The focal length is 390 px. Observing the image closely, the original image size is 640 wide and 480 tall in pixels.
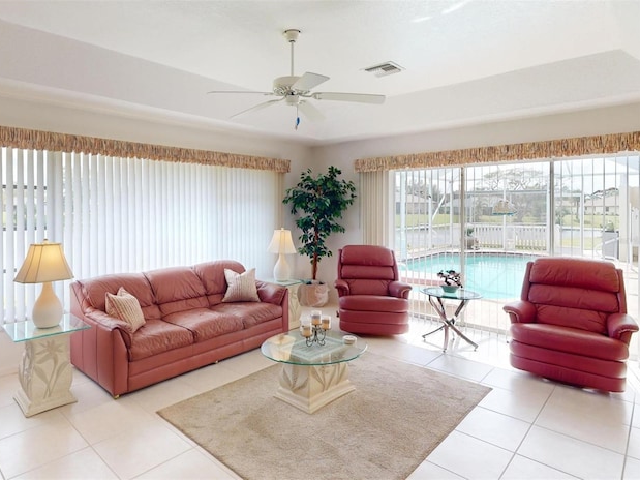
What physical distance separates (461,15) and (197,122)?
331 cm

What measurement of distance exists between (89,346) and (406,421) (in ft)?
9.19

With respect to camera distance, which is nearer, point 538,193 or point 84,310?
point 84,310

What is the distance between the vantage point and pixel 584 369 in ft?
10.9

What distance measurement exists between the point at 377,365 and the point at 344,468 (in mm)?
1618

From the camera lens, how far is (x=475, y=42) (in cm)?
313

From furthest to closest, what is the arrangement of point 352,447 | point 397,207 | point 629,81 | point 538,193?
1. point 397,207
2. point 538,193
3. point 629,81
4. point 352,447

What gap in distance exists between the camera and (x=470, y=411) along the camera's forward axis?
3038 mm

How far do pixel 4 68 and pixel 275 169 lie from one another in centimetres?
348

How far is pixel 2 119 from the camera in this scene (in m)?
3.51

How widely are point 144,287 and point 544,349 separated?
13.1 feet

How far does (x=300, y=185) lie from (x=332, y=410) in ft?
12.5

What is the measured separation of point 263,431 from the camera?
2714mm

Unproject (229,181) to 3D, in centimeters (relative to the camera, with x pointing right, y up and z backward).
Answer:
(-130, 84, -550)

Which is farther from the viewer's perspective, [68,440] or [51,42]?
[51,42]

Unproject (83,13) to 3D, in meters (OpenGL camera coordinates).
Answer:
(-1.65, 1.57, -2.66)

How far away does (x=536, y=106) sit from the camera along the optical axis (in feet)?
13.6

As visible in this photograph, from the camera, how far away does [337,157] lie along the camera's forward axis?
21.2 feet

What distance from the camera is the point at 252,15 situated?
267cm

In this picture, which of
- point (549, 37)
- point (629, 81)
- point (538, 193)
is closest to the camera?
point (549, 37)

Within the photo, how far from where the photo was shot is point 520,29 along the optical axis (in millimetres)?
2892

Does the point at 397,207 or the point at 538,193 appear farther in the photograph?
the point at 397,207

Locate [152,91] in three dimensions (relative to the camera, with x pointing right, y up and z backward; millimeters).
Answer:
(-1724, 1526, -3948)
